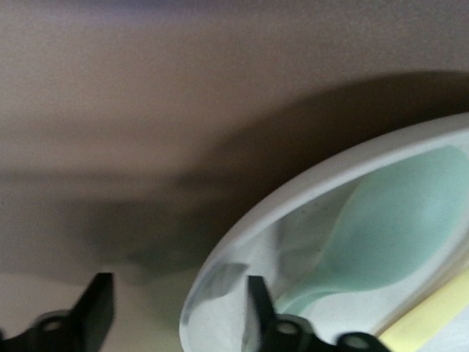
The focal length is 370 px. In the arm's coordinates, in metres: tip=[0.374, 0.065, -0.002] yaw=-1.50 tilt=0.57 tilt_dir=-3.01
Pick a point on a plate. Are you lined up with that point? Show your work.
Plate: at (223, 325)
Spot straight below the gripper: (179, 306)
Gap right in the picture ≈ 0.020 m
Gap up in the picture ≈ -0.012 m
Picture right, in the arm's axes = (cos(yaw), sin(yaw)) = (cos(-1.50), sin(-1.50)) = (0.071, -0.997)
Picture up, in the arm's axes = (-sin(yaw), cos(yaw)) = (0.997, 0.071)
Move = gap right × picture right + gap up × picture up = 0.020 × (0.071, -0.997) + (-0.012) × (0.997, 0.071) = (-0.011, -0.021) m
Target = tip + move = (0.374, 0.065) + (-0.011, -0.021) = (0.363, 0.044) m
Length of the move = √((-0.011)² + (-0.021)²) = 0.024 m
Lined up (within 0.02 m)? 0.024 ≥ 0.02, so no
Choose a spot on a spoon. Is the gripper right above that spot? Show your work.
Spoon: at (398, 220)
Spot straight below the gripper: (179, 306)
Gap right in the picture ≈ 0.071 m
Gap up in the picture ≈ 0.068 m
Picture right, in the arm's axes = (cos(yaw), sin(yaw)) = (cos(-1.50), sin(-1.50)) = (0.071, -0.997)
Picture up, in the arm's axes = (-sin(yaw), cos(yaw)) = (0.997, 0.071)
Move = gap right × picture right + gap up × picture up = 0.071 × (0.071, -0.997) + 0.068 × (0.997, 0.071) = (0.073, -0.066) m
Target = tip + move = (0.374, 0.065) + (0.073, -0.066) = (0.447, -0.001) m
Length of the move = √(0.073² + (-0.066)²) = 0.098 m
Lined up (within 0.02 m)? 0.098 ≥ 0.02, so no
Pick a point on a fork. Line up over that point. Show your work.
Fork: at (456, 292)
Spot straight below the gripper: (179, 306)
Gap right in the picture ≈ 0.125 m
Gap up in the picture ≈ 0.004 m
Picture right, in the arm's axes = (cos(yaw), sin(yaw)) = (cos(-1.50), sin(-1.50)) = (0.071, -0.997)
Picture up, in the arm's axes = (-sin(yaw), cos(yaw)) = (0.997, 0.071)
Move = gap right × picture right + gap up × picture up = 0.125 × (0.071, -0.997) + 0.004 × (0.997, 0.071) = (0.013, -0.124) m
Target = tip + move = (0.374, 0.065) + (0.013, -0.124) = (0.387, -0.059) m
Length of the move = √(0.013² + (-0.124)²) = 0.125 m
Already lined up (within 0.02 m)? 0.125 ≥ 0.02, so no
